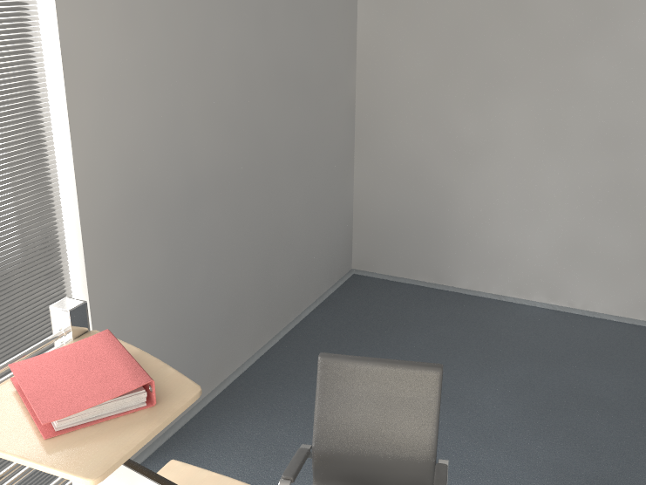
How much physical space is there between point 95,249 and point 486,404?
96.6 inches

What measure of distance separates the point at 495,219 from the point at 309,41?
1.95 meters

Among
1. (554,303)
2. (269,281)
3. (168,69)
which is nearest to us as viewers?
(168,69)

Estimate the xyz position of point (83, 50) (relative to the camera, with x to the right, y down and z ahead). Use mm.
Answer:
(-995, -799, 3288)

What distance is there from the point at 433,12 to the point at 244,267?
2.34 m

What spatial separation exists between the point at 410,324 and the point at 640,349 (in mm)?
1611

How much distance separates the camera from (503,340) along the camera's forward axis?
5.37 m

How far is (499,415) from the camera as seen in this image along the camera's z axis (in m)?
4.48

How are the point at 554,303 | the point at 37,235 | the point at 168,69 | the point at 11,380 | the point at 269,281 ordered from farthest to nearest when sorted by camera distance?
the point at 554,303
the point at 269,281
the point at 168,69
the point at 37,235
the point at 11,380

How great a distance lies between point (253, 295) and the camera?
4989mm

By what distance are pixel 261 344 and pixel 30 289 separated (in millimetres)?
2119

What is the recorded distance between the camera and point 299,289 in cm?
562

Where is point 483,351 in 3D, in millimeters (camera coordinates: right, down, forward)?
(1095, 746, 5213)

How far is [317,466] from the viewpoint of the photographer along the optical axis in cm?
303

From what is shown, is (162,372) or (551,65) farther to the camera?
(551,65)

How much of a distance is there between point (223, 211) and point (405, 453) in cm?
205

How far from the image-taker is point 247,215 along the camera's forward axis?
15.6ft

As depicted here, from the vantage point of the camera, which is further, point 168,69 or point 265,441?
point 265,441

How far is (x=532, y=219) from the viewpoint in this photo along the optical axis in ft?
18.8

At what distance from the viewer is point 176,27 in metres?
3.84

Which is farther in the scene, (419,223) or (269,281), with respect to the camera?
(419,223)

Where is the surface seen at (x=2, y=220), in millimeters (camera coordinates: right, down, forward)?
(-1262, -87, 3120)

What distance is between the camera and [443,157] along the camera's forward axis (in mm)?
5881
